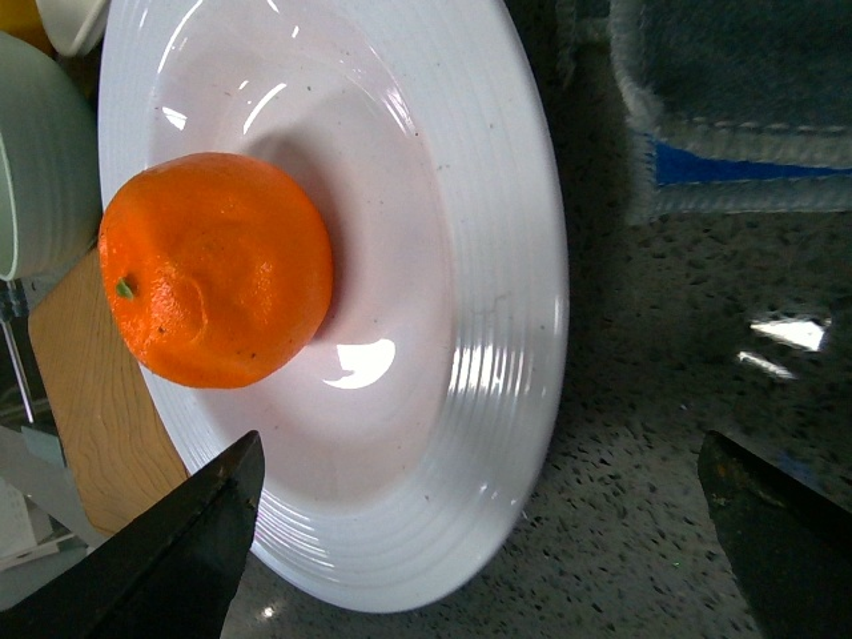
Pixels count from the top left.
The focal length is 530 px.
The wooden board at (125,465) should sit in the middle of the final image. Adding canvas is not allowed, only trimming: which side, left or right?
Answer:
Right.
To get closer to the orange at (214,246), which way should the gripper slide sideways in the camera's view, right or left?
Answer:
Left.
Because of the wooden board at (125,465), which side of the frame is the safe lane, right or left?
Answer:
Right.
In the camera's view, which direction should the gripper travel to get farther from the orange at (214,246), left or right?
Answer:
Right.
